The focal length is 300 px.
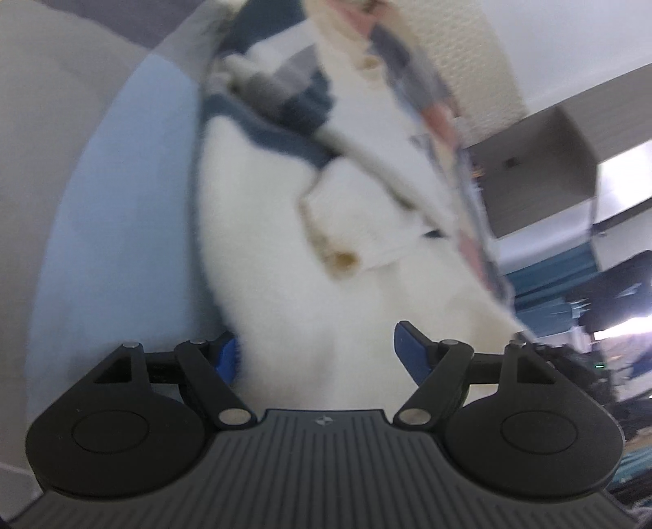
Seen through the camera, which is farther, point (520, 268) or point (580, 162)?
point (520, 268)

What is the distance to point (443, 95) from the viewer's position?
117.8cm

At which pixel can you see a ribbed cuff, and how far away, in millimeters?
(350, 228), 236 millimeters

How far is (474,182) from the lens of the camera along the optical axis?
51.98 inches

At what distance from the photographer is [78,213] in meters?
0.107

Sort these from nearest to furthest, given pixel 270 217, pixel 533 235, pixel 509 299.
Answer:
1. pixel 270 217
2. pixel 509 299
3. pixel 533 235

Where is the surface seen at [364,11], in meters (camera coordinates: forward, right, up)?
(0.863, 0.147, 0.914)

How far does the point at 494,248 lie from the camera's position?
1207mm

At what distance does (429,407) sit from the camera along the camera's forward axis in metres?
0.064

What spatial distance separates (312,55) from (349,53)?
0.412 meters

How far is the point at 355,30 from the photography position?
2.295 ft

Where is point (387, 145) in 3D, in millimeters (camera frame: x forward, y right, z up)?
(342, 74, 131)

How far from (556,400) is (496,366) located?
3.0 cm

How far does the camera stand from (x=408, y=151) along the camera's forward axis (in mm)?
399

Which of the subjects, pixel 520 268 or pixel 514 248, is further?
pixel 520 268

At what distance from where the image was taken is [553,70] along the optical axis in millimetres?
1090

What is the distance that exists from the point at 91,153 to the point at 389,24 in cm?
112.5

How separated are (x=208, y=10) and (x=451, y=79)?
127.9 centimetres
